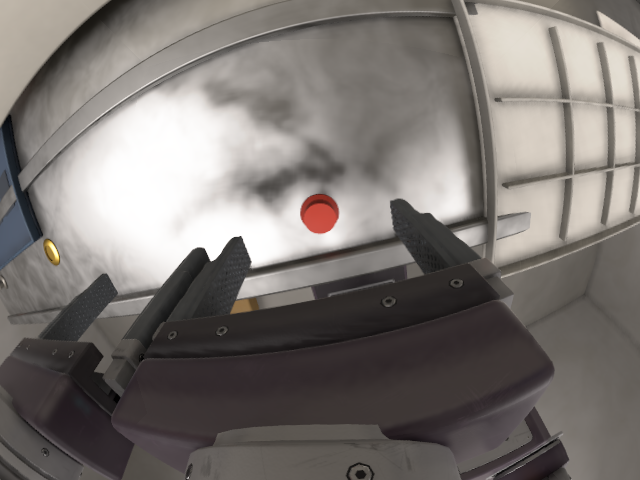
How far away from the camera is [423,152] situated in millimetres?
213

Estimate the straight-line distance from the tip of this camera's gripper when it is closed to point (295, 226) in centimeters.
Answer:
6.1

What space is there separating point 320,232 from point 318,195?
0.03 meters

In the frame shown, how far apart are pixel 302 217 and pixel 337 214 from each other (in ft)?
0.11

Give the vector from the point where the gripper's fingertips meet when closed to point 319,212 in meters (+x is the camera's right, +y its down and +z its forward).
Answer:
(0.001, -0.018, 0.032)

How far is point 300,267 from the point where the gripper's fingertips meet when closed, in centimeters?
6.9

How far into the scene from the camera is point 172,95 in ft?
0.60

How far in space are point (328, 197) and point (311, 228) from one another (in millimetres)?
32

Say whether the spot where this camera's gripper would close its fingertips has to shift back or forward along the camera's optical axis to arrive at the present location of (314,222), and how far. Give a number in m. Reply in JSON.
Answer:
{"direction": "forward", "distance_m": 0.036}

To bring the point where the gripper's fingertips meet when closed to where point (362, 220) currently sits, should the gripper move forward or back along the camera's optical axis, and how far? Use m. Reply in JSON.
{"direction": "forward", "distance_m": 0.055}

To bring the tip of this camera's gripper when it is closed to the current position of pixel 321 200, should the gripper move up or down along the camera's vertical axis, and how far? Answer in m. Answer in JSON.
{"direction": "up", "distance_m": 0.029}

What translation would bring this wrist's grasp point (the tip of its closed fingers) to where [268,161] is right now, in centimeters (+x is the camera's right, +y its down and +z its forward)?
(-4.4, -6.4, 3.0)

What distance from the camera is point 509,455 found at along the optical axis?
0.18m

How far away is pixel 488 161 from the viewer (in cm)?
19.8

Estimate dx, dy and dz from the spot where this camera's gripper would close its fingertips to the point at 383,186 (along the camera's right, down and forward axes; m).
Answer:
(0.060, -0.044, 0.041)

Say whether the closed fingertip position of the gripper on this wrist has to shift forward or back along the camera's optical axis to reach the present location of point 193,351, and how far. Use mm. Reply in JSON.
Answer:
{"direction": "back", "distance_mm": 121}

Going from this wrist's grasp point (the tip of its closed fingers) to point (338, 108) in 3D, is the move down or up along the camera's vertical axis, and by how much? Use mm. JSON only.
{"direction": "up", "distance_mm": 106}

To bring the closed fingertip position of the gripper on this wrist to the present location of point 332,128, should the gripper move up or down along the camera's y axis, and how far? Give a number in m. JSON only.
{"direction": "up", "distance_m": 0.090}

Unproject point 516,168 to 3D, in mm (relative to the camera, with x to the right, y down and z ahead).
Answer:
(205, -74, 204)

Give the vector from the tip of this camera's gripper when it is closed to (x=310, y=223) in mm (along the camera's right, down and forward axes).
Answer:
(-7, -9, 36)
